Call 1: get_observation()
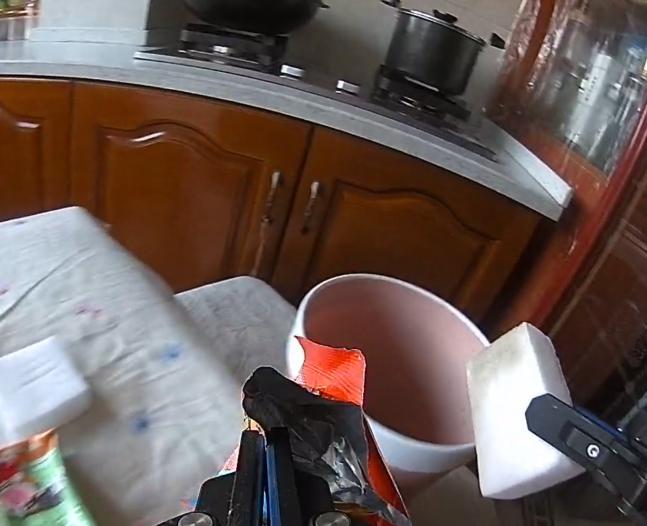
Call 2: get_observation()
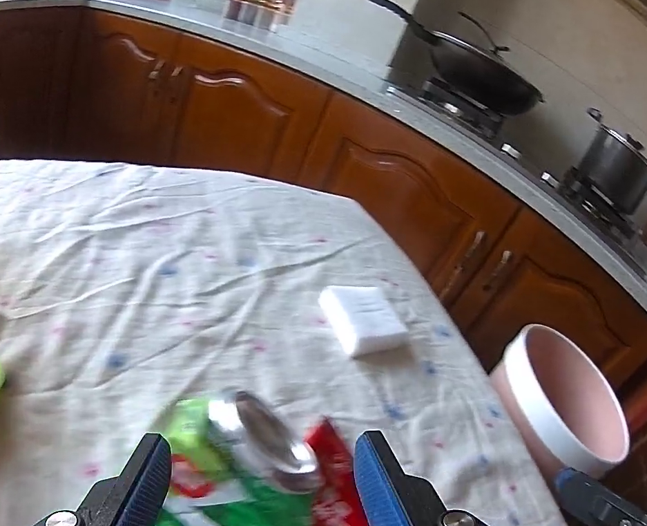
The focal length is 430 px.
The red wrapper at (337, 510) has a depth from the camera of 17.3cm.
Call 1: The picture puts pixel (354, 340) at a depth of 44.1cm.
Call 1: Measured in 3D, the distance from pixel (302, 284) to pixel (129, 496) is 66.9cm.
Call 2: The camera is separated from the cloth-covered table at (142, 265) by 31.4cm.
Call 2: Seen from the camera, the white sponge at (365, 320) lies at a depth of 34.1cm.
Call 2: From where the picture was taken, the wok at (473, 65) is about 88.4cm away.
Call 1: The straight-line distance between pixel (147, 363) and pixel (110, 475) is 9.1cm.
